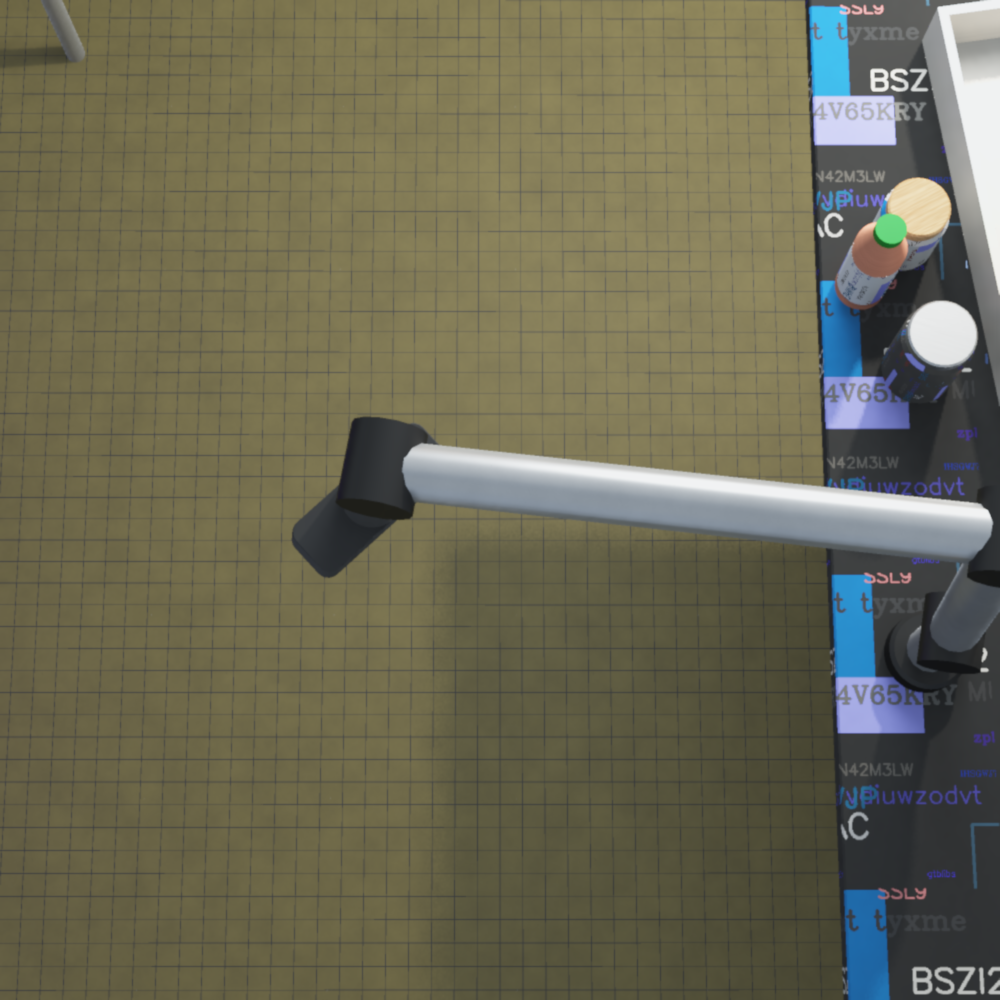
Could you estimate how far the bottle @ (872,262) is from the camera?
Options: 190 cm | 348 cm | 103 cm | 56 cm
190 cm

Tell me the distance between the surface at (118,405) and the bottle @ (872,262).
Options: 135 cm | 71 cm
135 cm

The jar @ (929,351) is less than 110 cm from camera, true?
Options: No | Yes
No

